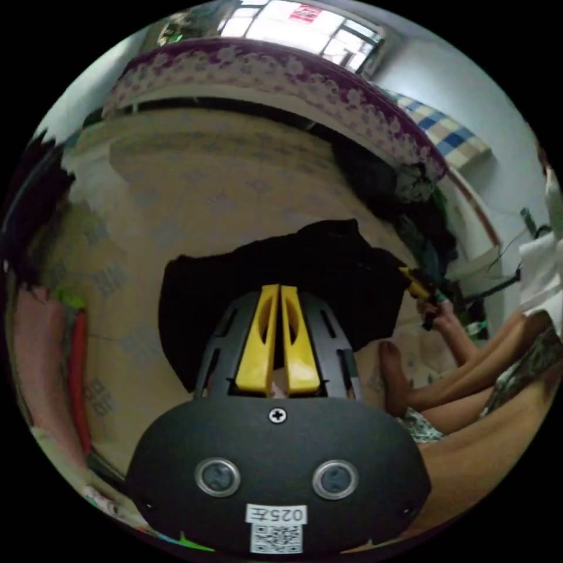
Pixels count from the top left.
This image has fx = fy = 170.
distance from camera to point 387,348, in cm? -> 42.3 cm.
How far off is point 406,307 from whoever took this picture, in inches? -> 22.7 in.
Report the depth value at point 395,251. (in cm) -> 76.4 cm.
